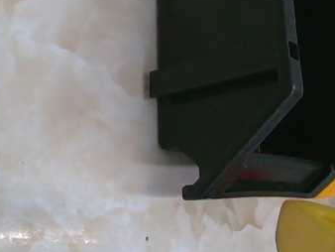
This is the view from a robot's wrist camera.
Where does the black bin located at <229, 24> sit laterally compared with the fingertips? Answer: Close to 4.8 centimetres to the right.
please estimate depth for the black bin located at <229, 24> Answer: Its depth is about 18.1 centimetres.
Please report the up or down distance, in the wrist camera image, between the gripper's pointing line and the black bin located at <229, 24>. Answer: About 1.4 centimetres up.
